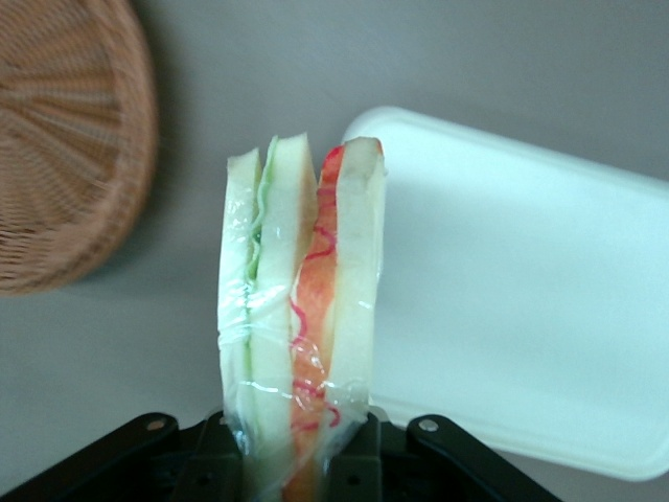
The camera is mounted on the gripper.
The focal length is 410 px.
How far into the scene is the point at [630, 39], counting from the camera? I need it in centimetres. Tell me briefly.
Estimated at 26.9 cm.
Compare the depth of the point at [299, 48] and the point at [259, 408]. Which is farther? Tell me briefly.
The point at [299, 48].
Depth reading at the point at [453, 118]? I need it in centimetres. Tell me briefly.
Estimated at 29.2 cm.
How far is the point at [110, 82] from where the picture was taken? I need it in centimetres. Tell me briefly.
Somewhere near 28.6 cm.
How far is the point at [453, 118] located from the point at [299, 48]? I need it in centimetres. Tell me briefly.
Just about 11.9 cm.
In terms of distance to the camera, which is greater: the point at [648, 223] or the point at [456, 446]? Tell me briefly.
The point at [648, 223] is further.
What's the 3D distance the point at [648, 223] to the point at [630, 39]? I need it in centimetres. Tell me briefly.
That's roughly 13.3 cm.
